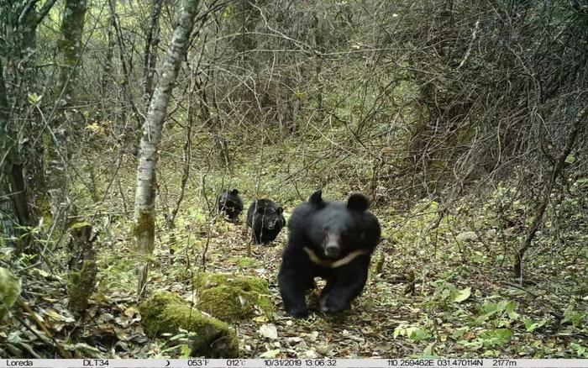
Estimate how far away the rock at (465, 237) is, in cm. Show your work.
Edges: (456, 237), (477, 236)
True size ≈ 30.6 cm
Size in pixels = √((477 - 456)² + (237 - 236)²) = 21 px
Focal length ≈ 590 px
Depth = focal length · true size / size in pixels = 590 · 30.6 / 21 = 859.7 cm
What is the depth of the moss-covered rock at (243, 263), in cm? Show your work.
Edges: (229, 261), (258, 261)
True size ≈ 35.6 cm
Size in pixels = 258 - 229 = 29 px
Depth = focal length · true size / size in pixels = 590 · 35.6 / 29 = 724.3 cm
